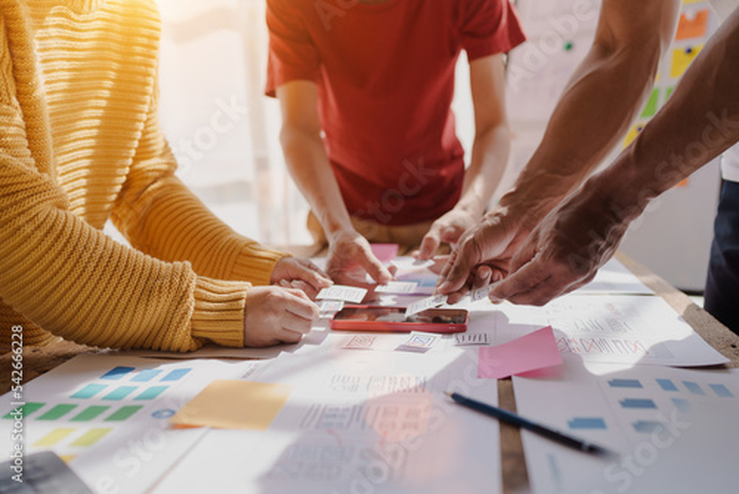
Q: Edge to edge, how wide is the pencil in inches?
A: 0.3 inches
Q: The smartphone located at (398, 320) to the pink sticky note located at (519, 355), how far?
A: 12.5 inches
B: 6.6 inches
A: B: 6.6 inches
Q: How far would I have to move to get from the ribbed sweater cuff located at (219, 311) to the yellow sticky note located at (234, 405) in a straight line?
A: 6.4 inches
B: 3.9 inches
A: A: 6.4 inches
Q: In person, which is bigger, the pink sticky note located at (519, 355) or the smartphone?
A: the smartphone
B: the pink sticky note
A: A: the smartphone
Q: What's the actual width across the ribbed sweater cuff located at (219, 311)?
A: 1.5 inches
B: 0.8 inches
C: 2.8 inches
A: C: 2.8 inches
